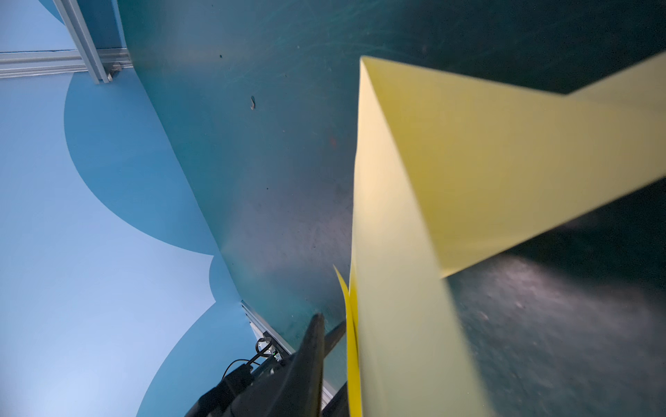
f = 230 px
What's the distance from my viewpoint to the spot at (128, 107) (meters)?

0.618 meters

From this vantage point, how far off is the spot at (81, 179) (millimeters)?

565 millimeters

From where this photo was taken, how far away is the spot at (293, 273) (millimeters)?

265 millimeters

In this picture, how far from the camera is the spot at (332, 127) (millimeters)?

128 millimeters

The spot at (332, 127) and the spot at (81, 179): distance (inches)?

29.6 inches

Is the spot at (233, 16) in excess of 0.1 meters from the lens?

yes

